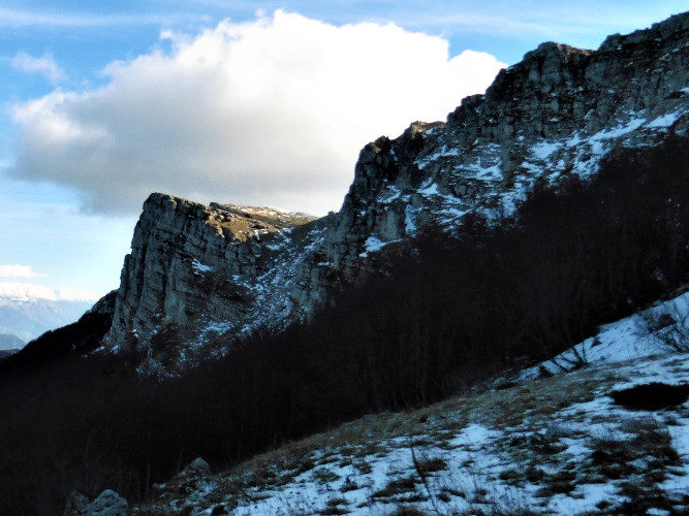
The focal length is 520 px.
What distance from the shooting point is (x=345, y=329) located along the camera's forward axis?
2594 inches

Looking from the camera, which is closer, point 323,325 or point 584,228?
point 584,228

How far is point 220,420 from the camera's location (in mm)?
67400

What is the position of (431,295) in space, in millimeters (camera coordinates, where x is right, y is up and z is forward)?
(9617, -4147, 58052)

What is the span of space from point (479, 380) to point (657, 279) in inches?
624

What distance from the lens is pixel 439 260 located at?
7281 cm

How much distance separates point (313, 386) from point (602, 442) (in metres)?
50.1

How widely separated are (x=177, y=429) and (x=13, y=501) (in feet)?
63.8

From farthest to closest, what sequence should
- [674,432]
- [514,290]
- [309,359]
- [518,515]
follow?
[309,359], [514,290], [674,432], [518,515]

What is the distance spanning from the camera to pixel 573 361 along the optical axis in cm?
2600

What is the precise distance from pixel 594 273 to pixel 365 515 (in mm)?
36143

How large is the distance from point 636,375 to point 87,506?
20043mm

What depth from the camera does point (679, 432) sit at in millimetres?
10685

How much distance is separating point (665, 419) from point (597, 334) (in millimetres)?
20842

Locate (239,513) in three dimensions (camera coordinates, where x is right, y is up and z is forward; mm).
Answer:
(-2449, -5897, 12151)

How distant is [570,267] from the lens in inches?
1512

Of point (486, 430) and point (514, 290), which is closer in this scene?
point (486, 430)

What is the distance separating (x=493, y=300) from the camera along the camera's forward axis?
50.1 meters

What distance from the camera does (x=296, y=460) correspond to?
17.2 metres

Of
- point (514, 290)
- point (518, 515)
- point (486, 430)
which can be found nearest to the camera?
point (518, 515)

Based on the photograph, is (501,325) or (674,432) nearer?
(674,432)

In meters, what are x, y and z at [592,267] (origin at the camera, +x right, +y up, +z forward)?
(19.71, -0.73, 41.80)

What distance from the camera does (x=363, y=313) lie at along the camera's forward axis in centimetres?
6824
